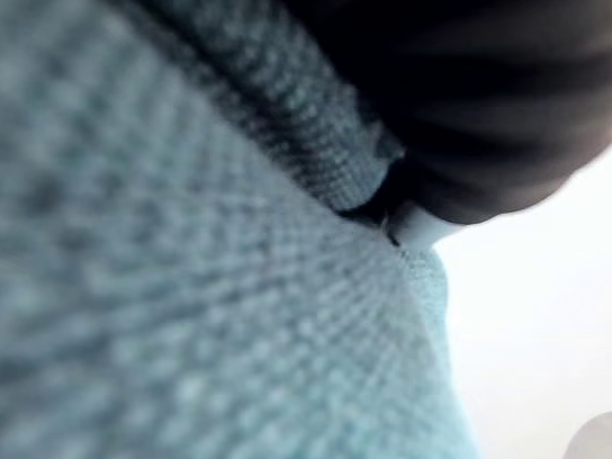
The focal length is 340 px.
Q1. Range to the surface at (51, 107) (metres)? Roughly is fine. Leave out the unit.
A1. 0.04

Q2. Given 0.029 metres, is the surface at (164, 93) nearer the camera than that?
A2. no

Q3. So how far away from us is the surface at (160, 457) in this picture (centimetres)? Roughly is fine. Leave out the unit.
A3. 3

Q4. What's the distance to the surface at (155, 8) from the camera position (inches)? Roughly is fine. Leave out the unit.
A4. 2

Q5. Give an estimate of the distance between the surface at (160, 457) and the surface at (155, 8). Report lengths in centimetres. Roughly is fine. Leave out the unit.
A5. 5

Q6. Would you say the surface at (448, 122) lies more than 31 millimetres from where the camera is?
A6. yes

